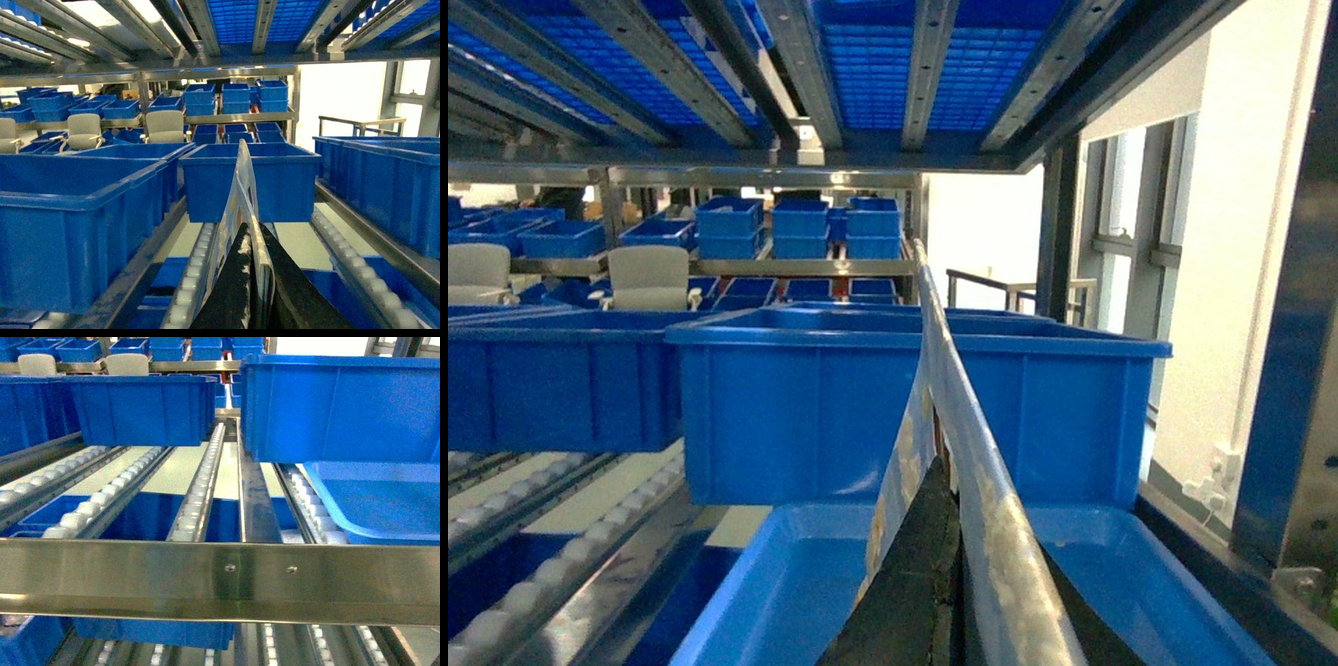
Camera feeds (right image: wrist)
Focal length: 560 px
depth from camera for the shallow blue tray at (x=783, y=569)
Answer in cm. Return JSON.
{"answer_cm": 44.6}
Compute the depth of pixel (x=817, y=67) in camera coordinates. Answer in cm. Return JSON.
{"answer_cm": 67.6}
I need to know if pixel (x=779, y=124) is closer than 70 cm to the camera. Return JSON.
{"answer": false}
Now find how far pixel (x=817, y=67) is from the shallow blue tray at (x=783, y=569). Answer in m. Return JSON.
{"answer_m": 0.568}
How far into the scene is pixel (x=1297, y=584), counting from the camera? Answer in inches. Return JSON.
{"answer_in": 16.3}
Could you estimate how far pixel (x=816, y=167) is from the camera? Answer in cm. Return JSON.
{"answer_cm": 105.3}
